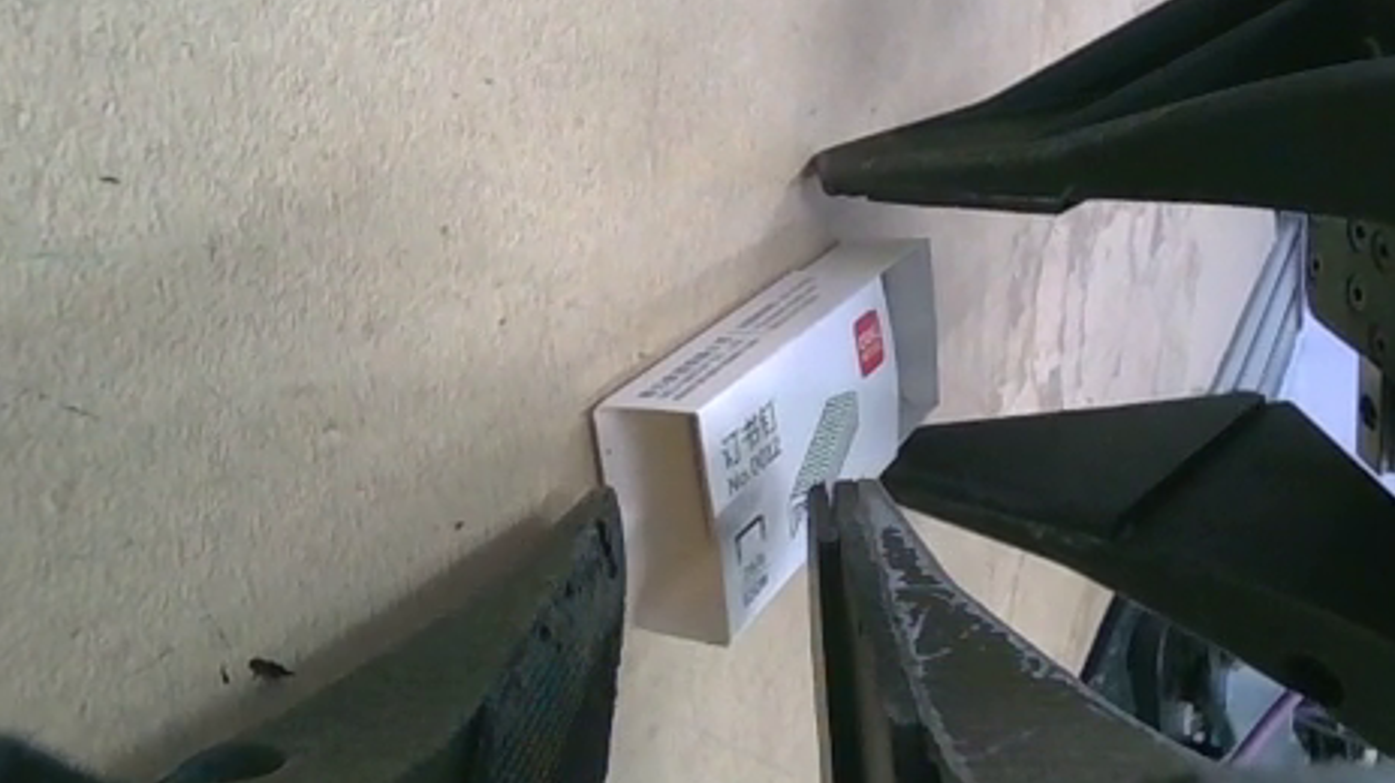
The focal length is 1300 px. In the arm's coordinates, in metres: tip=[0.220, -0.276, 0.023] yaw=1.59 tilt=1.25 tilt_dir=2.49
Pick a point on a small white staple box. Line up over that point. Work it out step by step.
Small white staple box: pixel (781, 405)
Going straight down, the gripper lands at: (713, 506)
Gap right in the picture ≈ 0.016 m
Gap up in the picture ≈ 0.011 m
Picture right, in the arm's axes = (cos(yaw), sin(yaw)) = (cos(1.59), sin(1.59)) = (-0.019, 1.000)
Picture up, in the arm's axes = (-sin(yaw), cos(yaw)) = (-1.000, -0.019)
Move = gap right · picture right + gap up · picture up = 0.016 · (-0.019, 1.000) + 0.011 · (-1.000, -0.019) = (-0.011, 0.016) m
Target = tip + move = (0.220, -0.276) + (-0.011, 0.016) = (0.209, -0.260) m
Length of the move = √((-0.011)² + 0.016²) = 0.019 m
Lined up before the move (within 0.02 m)? 0.019 < 0.02, so yes
